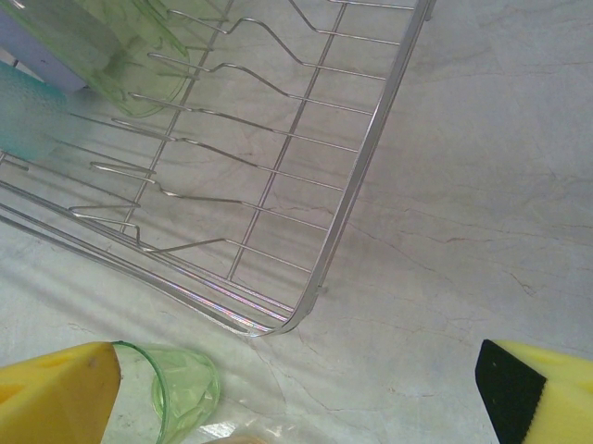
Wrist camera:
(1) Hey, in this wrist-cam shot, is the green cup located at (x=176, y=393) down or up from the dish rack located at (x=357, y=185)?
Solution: down
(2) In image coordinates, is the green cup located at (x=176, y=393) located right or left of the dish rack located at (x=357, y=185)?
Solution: left
